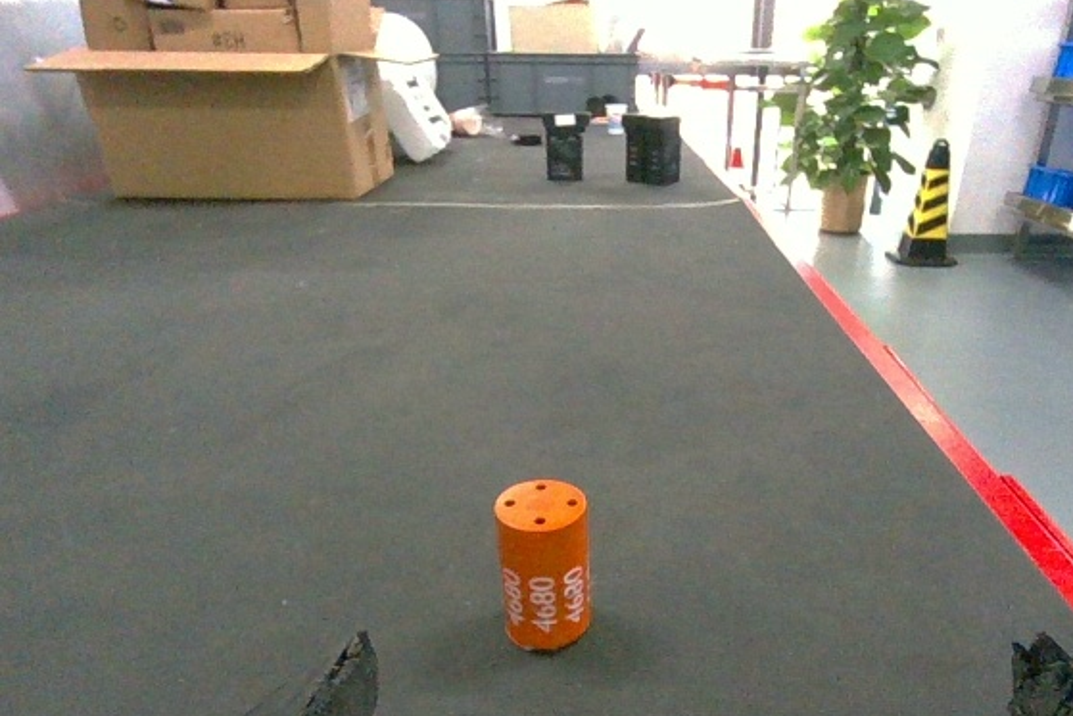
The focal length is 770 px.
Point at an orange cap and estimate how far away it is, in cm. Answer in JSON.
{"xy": [544, 567], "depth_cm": 36.7}
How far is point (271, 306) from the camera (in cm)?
89.9
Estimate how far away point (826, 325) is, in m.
0.85
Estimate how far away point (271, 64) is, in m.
1.28
